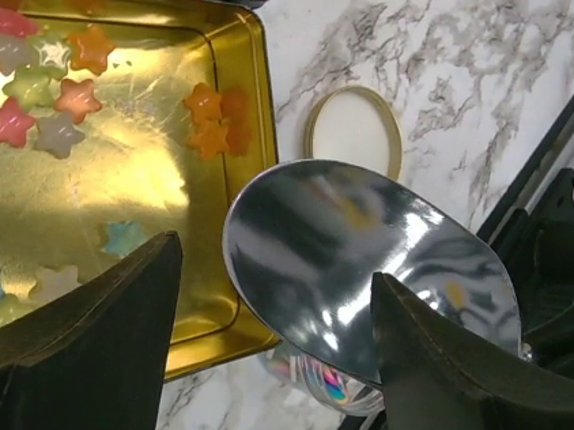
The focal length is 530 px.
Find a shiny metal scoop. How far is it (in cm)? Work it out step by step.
Position in the image: (312, 226)
Endpoints: (320, 360), (426, 201)
Span in the image = √((426 - 320)² + (360 - 201)²) = 191 px
Real span ≈ 6.2 cm
Depth = focal length × real span / span in the image = 530 × 6.2 / 191 = 17.2 cm
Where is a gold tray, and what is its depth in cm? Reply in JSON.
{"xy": [27, 210], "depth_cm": 24.1}
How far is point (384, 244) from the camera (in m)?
0.17
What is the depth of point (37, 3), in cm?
23.0
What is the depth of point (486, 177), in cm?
47.4
